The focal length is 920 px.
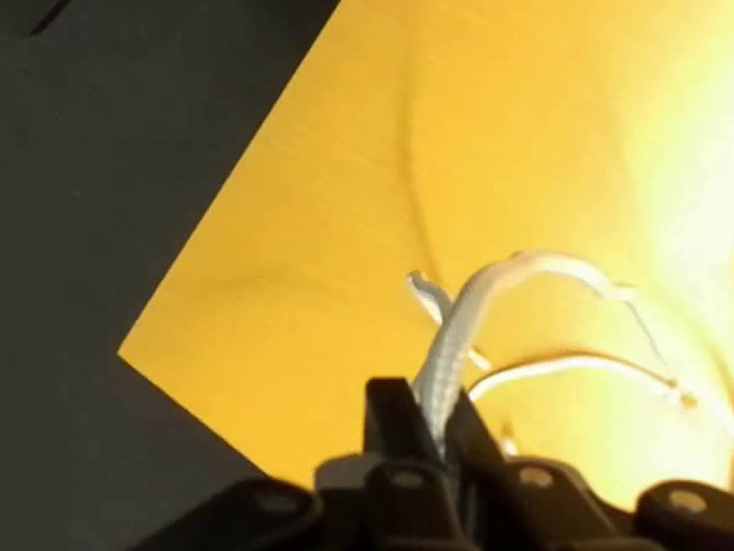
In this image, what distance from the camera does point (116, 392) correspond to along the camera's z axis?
1.916 meters

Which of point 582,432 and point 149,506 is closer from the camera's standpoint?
point 582,432

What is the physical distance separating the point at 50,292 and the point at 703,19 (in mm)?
1606

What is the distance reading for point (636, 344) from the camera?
58.2 centimetres

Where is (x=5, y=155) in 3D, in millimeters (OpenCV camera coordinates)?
(-736, -246, 1805)

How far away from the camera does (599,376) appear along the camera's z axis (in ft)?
1.942

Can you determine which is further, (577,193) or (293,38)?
(293,38)

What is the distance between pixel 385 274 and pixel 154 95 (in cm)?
121.8

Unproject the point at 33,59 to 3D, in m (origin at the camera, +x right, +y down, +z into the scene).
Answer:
(-0.647, -0.420, 1.729)

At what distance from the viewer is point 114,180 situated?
1772 millimetres

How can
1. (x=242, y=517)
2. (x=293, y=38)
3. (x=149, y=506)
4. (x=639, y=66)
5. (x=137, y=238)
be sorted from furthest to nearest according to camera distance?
(x=149, y=506) > (x=137, y=238) > (x=293, y=38) > (x=639, y=66) > (x=242, y=517)

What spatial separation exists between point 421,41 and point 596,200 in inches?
5.51

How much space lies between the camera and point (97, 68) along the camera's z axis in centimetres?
170.4

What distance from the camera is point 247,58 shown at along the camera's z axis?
1.640 m

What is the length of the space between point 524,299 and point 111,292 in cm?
140.5

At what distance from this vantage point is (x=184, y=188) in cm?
174.5

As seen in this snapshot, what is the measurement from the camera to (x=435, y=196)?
1.916 feet

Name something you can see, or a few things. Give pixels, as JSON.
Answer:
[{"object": "strand", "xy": [451, 349]}]
